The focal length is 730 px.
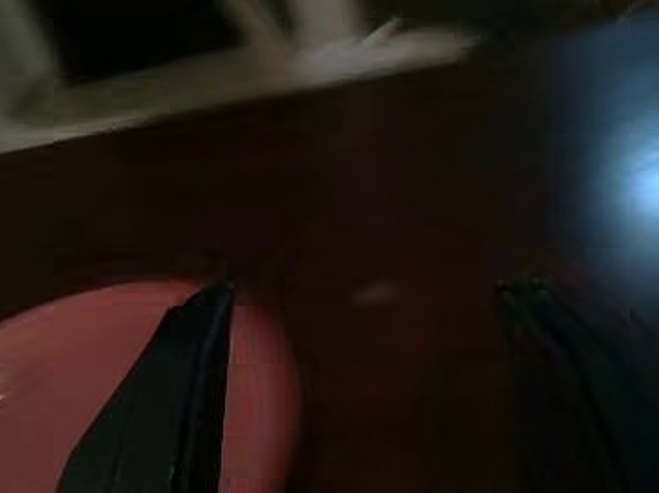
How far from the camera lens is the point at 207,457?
8.3 centimetres

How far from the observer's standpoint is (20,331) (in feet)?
1.243

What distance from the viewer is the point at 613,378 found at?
0.080 m

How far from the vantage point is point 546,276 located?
1.175 ft

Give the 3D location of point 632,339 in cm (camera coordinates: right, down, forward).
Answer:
(12.4, 3.8, 31.2)

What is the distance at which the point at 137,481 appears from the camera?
0.069 meters

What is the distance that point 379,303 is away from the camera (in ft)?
1.211

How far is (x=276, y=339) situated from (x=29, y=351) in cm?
13.1

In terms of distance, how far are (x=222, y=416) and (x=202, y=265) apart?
34.6cm

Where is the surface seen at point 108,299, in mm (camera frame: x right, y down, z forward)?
(-117, 28, 383)

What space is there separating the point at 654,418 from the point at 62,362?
34.4 centimetres

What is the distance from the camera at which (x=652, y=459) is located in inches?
2.85

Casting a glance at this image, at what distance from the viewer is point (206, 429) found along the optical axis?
0.081 metres

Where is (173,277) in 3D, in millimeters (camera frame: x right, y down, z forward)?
(-92, 18, 427)

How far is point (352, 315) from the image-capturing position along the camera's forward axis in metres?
0.365
